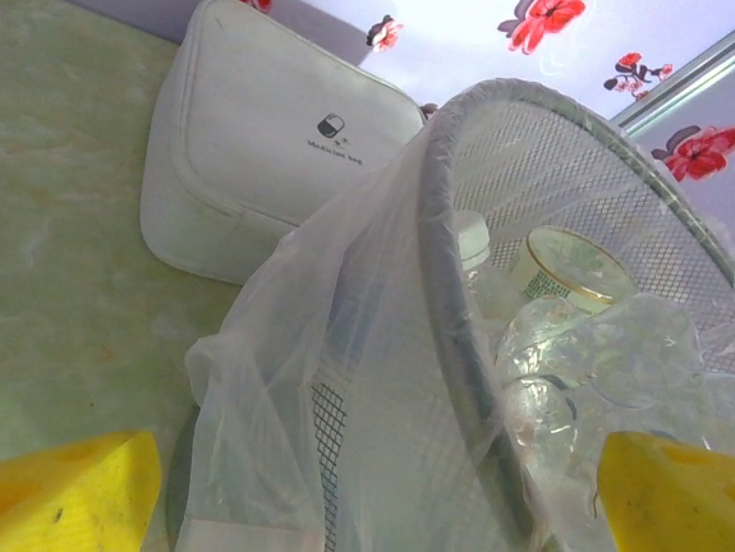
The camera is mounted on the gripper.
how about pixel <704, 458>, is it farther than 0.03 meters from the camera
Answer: yes
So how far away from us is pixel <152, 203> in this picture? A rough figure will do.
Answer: about 0.36 meters
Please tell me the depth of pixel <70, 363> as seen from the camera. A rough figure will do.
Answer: about 0.32 meters
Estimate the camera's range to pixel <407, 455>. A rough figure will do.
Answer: about 0.11 meters
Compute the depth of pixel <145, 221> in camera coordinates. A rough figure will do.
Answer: about 0.37 meters
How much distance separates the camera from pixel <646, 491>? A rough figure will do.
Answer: about 0.08 meters
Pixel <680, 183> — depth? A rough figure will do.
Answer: about 0.73 meters
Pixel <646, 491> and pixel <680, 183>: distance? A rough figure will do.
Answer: about 0.79 meters
